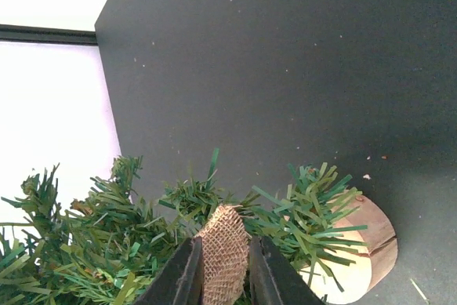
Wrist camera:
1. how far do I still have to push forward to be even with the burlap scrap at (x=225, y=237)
1.0 centimeters.
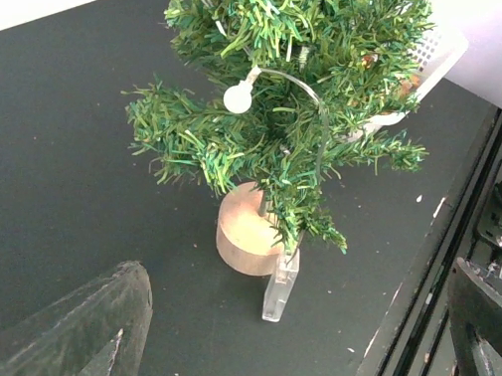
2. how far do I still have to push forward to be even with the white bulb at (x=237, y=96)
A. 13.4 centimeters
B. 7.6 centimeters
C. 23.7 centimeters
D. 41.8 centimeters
A. 13.4 centimeters
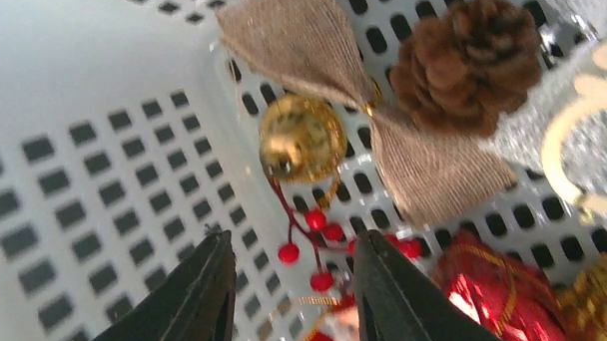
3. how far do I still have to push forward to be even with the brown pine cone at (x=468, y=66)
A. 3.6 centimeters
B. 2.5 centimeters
B. 2.5 centimeters
